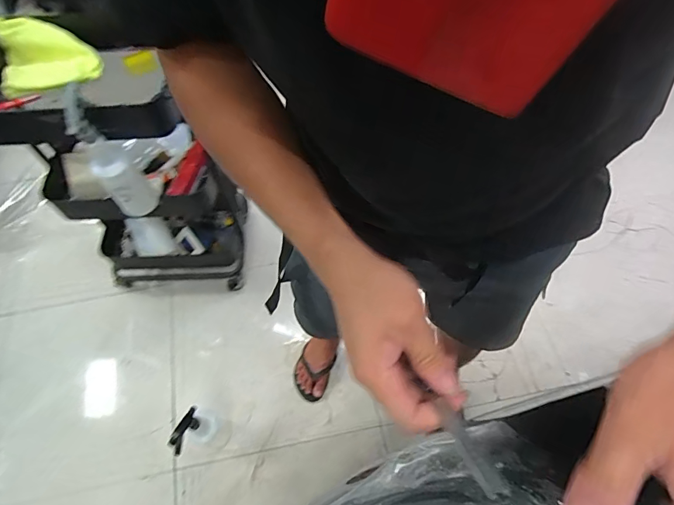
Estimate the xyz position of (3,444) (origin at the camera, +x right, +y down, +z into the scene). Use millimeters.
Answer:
(-980, 564, 1175)

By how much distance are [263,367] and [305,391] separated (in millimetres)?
155

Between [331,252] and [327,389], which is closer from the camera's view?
[331,252]

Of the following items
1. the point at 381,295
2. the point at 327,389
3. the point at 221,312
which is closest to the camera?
the point at 381,295

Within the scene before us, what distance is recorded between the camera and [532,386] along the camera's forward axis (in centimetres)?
126.1

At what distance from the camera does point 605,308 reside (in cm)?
142.4

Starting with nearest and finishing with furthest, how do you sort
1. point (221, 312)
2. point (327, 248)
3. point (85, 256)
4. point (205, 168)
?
1. point (327, 248)
2. point (205, 168)
3. point (221, 312)
4. point (85, 256)

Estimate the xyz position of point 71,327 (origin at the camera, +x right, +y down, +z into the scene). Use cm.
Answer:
(-91.6, 25.7, 139.8)

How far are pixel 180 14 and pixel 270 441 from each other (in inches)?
44.79

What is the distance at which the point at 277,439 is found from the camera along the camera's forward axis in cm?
118.1

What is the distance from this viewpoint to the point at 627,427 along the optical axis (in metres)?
0.20

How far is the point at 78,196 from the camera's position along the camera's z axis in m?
1.07

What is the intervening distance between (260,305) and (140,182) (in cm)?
61.1

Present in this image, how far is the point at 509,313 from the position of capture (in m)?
0.64

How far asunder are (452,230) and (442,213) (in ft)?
0.08

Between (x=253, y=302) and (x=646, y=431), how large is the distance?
49.99 inches

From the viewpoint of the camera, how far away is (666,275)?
4.733 ft

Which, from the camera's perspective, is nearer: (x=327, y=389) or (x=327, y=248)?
(x=327, y=248)

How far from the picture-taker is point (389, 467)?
1.403 feet

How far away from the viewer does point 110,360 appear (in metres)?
1.37

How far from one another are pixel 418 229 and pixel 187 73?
0.25 metres

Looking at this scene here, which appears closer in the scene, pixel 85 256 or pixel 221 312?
pixel 221 312

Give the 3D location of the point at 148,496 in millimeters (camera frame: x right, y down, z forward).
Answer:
(-510, 659, 1086)
